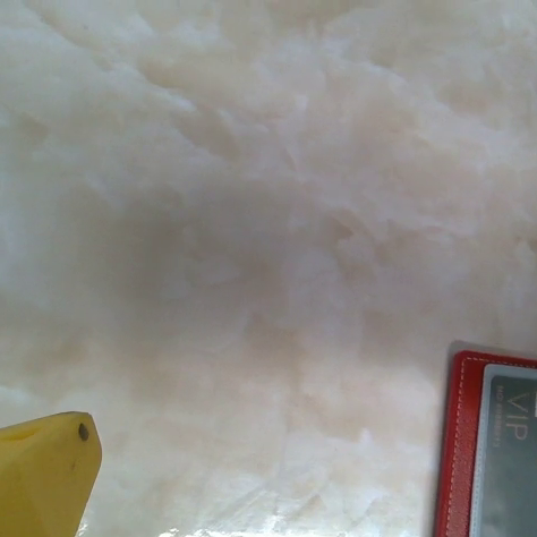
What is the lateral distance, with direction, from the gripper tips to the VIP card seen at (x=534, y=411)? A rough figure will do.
0.09 m to the right
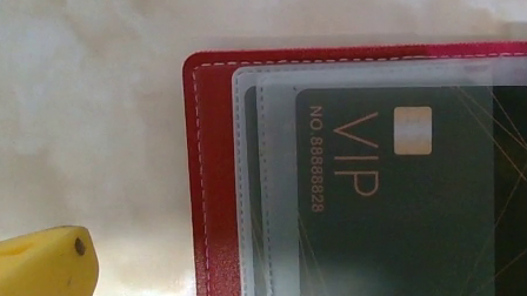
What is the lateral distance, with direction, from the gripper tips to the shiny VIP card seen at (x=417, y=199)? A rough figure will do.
0.02 m to the right
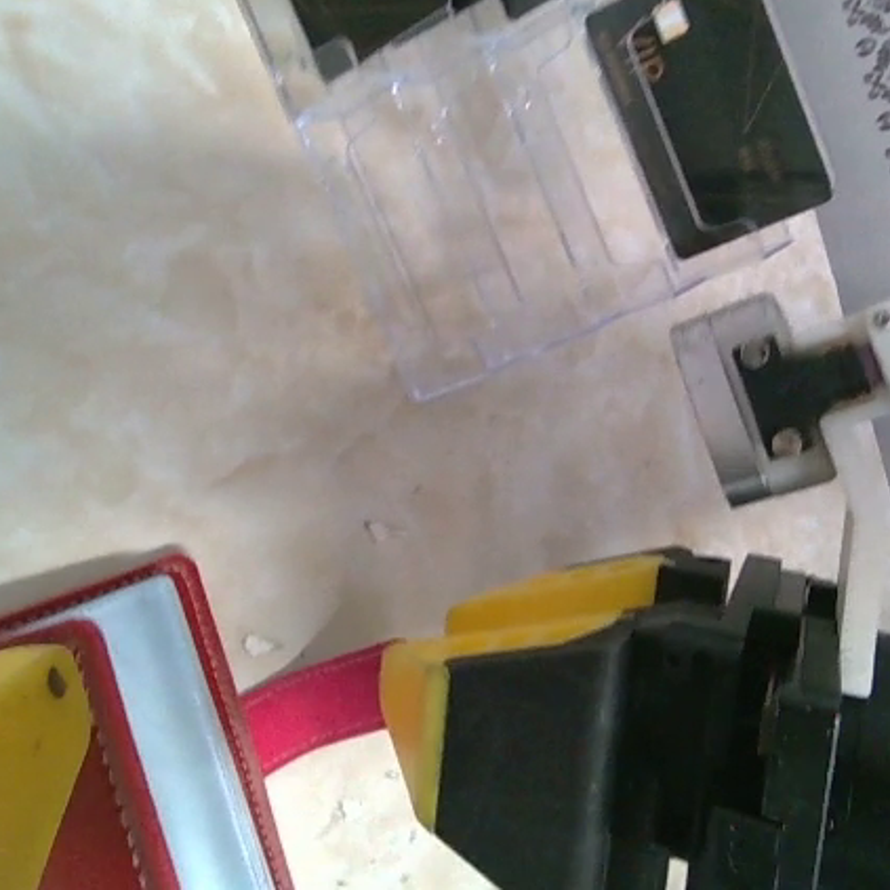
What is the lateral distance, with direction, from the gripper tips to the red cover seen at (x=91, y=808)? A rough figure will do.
0.09 m to the left
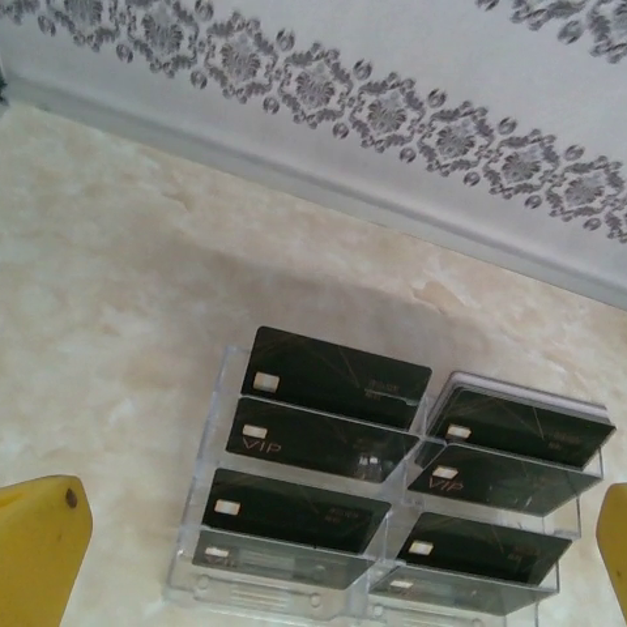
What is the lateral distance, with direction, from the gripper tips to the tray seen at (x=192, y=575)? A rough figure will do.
0.08 m to the left
